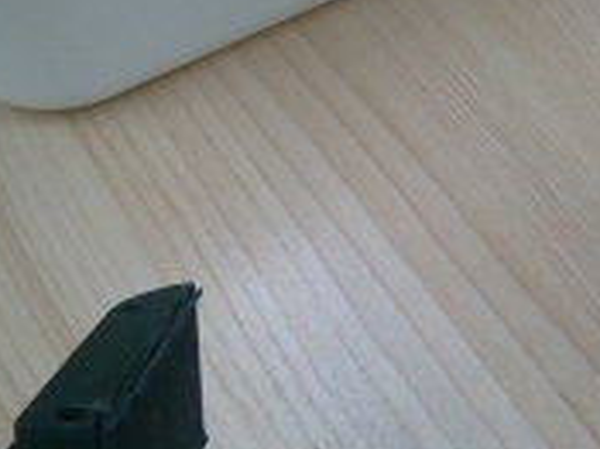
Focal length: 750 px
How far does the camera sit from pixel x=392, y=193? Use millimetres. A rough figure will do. Around 200 millimetres.
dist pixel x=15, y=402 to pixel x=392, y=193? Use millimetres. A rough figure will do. Around 106 millimetres.
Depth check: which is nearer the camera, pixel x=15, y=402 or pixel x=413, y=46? Pixel x=15, y=402.
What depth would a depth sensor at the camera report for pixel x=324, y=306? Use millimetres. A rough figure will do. Around 182 millimetres.
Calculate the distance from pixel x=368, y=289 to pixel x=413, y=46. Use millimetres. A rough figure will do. Around 86 millimetres.
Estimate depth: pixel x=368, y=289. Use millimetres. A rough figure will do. Around 184 millimetres.
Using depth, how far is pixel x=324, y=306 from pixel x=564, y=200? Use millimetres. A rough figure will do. Around 72 millimetres.
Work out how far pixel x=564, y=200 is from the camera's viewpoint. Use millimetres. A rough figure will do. Around 198 millimetres.
